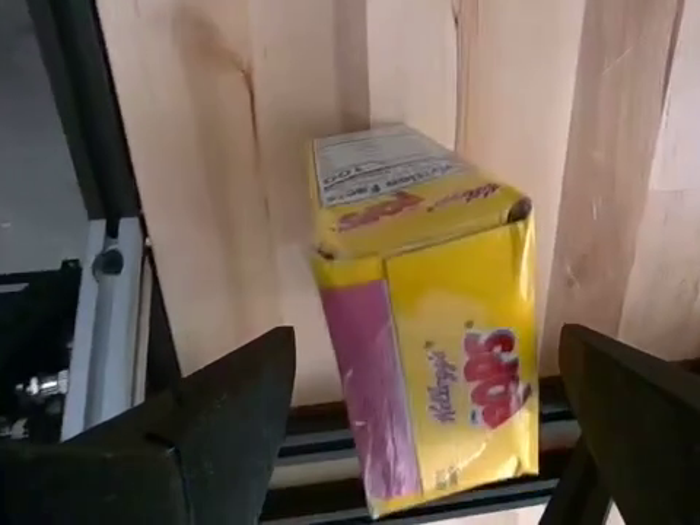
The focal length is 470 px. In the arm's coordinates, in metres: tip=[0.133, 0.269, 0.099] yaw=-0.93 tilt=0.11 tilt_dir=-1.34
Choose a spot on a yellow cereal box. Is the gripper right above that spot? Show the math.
Yellow cereal box: pixel (423, 314)
Where the gripper would land: (435, 343)
Gap right in the image ≈ -0.005 m
Gap up in the image ≈ 0.016 m
Image right, in the arm's axes = (cos(yaw), sin(yaw)) = (cos(-0.93), sin(-0.93)) = (0.598, -0.802)
Image up, in the arm's axes = (-sin(yaw), cos(yaw)) = (0.802, 0.598)
Move = gap right × image right + gap up × image up = -0.005 × (0.598, -0.802) + 0.016 × (0.802, 0.598) = (0.010, 0.014) m
New position = tip + move = (0.133, 0.269) + (0.010, 0.014) = (0.143, 0.283) m
Distance to move = √(0.010² + 0.014²) = 0.017 m
Lined up (within 0.02 m)? 0.017 < 0.02, so yes
